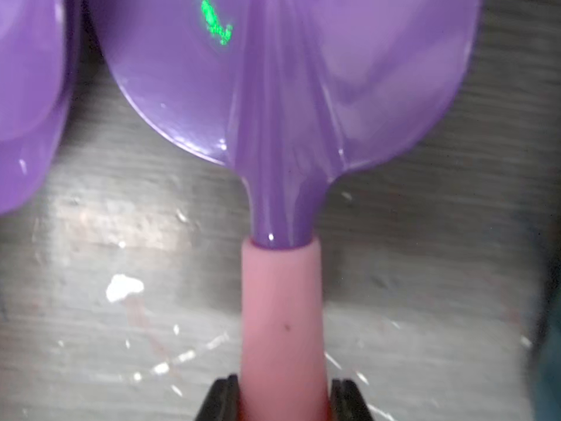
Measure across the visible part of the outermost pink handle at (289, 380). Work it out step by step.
Actual size ≈ 1.8 cm
Edge pixels: (240, 380), (326, 380)
Size in the image = 326 - 240 = 86 px
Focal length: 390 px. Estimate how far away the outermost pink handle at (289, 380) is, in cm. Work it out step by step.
Distance from the camera = focal length × actual size / size in the image = 390 × 1.8 / 86 = 8.2 cm
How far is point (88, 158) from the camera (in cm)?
10.0
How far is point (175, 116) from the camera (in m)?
0.081
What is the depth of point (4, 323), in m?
0.114
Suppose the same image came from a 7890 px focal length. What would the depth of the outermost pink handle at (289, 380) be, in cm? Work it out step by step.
Distance from the camera = focal length × actual size / size in the image = 7890 × 1.8 / 86 = 165.1 cm
